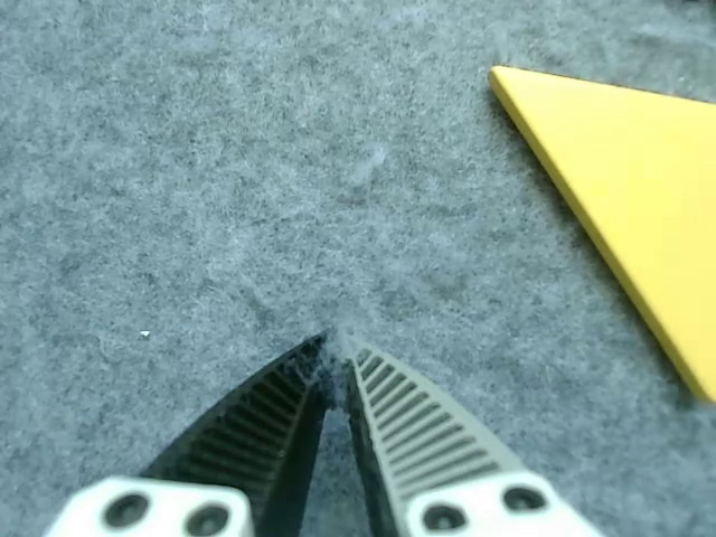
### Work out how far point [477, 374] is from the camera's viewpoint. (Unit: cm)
about 13.0cm

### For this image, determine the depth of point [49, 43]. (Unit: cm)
about 16.6cm

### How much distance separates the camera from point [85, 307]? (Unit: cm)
about 15.6cm

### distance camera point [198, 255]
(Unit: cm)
about 14.9cm

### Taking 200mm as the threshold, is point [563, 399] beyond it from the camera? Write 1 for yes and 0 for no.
0

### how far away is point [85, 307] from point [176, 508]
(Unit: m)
about 0.105m

